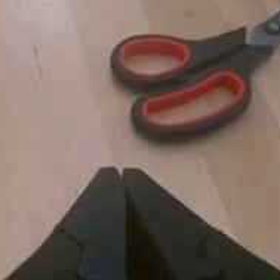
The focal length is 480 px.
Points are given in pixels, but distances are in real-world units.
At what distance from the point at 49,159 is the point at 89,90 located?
5.1 centimetres

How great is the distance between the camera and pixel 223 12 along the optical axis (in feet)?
1.062

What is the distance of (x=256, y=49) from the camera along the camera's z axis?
298 mm

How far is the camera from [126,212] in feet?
0.280

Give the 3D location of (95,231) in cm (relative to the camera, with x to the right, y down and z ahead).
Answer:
(-0.7, 1.4, 7.4)

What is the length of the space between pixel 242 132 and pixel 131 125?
6.0 centimetres

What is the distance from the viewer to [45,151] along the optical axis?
0.802 ft

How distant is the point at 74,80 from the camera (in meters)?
0.274

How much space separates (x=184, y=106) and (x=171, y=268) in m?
0.209

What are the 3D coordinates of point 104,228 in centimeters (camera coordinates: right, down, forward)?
(-0.6, 1.4, 7.6)

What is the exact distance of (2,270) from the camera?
20.7 centimetres

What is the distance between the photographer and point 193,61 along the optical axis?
0.922ft

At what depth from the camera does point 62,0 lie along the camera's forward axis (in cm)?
31.1

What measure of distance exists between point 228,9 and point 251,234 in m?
0.160

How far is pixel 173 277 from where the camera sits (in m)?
0.067

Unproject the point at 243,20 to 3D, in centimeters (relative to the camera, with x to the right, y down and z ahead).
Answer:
(6.6, -7.9, 32.2)

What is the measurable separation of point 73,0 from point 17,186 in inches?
5.58
